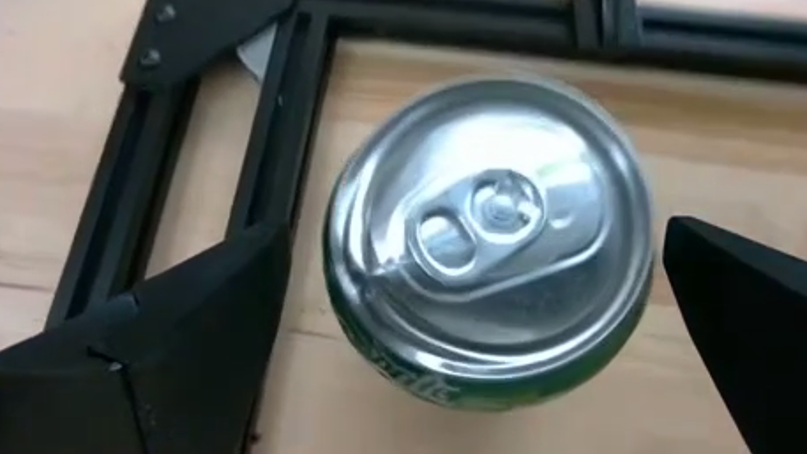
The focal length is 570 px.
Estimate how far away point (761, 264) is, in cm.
8.2
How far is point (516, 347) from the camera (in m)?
0.100
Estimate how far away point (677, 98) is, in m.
0.229
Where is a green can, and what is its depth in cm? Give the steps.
Location: (484, 244)
Edges: (488, 80), (488, 407)
Size in pixels = 407 - 80 = 327 px
Real size ≈ 6.3 cm
Depth = focal length × real size / size in pixels = 570 × 6.3 / 327 = 11.0 cm
